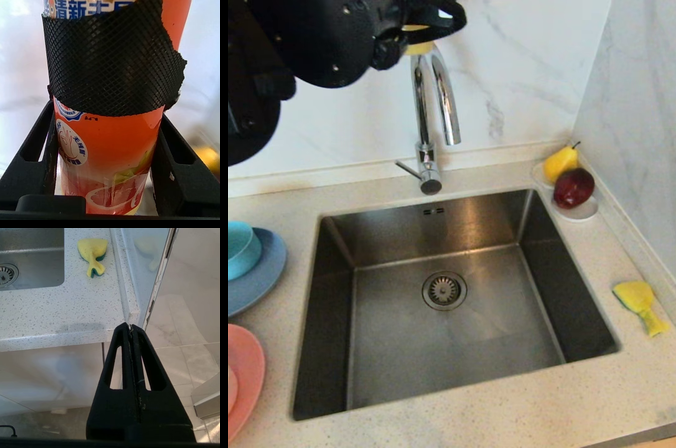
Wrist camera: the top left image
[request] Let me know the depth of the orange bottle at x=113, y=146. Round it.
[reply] Seen from the camera, the orange bottle at x=113, y=146 lies at a depth of 9 cm.
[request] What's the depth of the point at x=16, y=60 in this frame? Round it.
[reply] The camera sees the point at x=16, y=60 at a depth of 31 cm.
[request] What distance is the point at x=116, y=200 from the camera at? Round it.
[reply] Judging by eye, the point at x=116, y=200 is 11 cm from the camera.
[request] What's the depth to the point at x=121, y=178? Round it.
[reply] Seen from the camera, the point at x=121, y=178 lies at a depth of 10 cm.
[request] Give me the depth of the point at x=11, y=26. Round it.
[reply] The distance from the camera to the point at x=11, y=26 is 28 cm.
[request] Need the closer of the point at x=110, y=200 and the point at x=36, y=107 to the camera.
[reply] Checking the point at x=110, y=200 against the point at x=36, y=107, the one with less depth is the point at x=110, y=200.
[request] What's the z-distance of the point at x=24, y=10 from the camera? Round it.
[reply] Seen from the camera, the point at x=24, y=10 lies at a depth of 27 cm.
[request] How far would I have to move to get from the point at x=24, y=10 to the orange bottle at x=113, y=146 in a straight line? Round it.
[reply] The direct distance between the point at x=24, y=10 and the orange bottle at x=113, y=146 works out to 27 cm.
